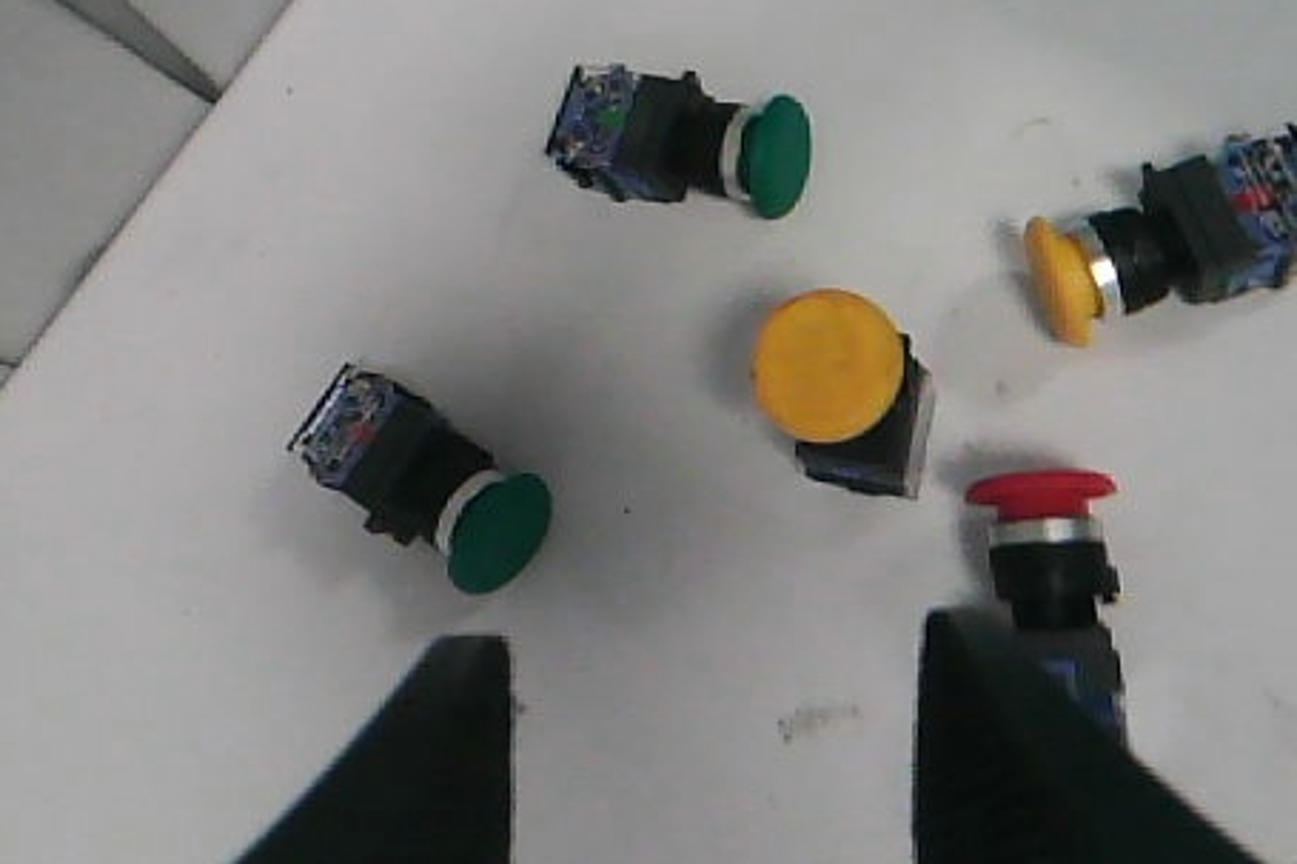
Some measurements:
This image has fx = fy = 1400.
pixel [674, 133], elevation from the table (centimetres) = 2.7
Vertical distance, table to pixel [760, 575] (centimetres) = 0.0
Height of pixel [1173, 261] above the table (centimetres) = 2.8
